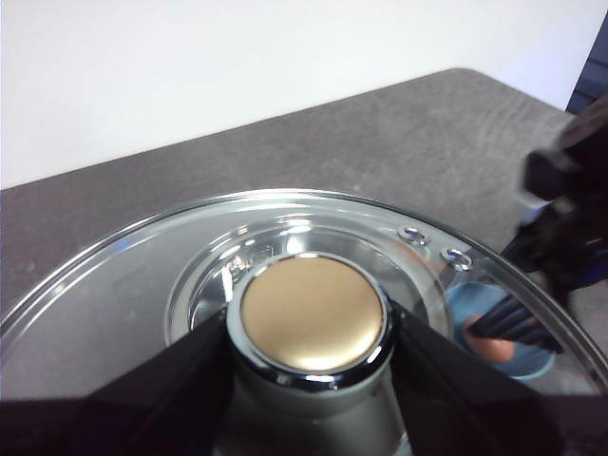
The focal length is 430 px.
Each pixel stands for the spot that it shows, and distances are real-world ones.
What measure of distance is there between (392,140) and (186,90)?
38.0cm

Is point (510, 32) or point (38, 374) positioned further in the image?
point (510, 32)

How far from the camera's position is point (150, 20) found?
2.122 feet

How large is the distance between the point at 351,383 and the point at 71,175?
753mm

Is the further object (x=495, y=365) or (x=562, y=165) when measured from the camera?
(x=562, y=165)

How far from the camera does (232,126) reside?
0.835m

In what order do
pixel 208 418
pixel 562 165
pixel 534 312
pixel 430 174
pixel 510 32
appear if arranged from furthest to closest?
pixel 510 32 → pixel 430 174 → pixel 562 165 → pixel 534 312 → pixel 208 418

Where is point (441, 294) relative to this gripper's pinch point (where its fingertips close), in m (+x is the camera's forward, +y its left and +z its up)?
(0.044, -0.053, 0.000)

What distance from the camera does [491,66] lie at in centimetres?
114.3

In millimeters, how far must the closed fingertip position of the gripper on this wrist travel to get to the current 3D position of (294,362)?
40

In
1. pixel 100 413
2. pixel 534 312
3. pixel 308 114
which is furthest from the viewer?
pixel 308 114

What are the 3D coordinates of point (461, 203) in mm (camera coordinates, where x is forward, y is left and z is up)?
(676, -235, 39)

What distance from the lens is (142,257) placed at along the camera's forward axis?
180mm

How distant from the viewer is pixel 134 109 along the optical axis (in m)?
0.719

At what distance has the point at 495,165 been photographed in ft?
2.470

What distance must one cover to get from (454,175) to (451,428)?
27.39 inches

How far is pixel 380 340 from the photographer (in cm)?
9.9

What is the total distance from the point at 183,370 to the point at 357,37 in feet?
2.893

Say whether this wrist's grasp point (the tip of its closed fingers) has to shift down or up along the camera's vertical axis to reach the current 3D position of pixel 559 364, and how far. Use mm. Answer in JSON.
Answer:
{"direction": "down", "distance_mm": 22}

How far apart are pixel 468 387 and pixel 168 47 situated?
728 millimetres

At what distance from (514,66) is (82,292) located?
130.3 cm

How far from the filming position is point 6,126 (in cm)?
63.0

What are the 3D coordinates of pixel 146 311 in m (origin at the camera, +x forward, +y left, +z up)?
(0.169, 0.064, -0.032)

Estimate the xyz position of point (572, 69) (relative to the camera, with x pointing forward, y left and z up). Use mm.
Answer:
(1377, -831, 506)

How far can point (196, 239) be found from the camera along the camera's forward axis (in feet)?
0.616

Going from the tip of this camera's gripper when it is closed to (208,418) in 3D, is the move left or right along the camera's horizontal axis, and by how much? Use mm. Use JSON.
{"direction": "left", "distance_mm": 24}

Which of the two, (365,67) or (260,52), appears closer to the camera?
(260,52)
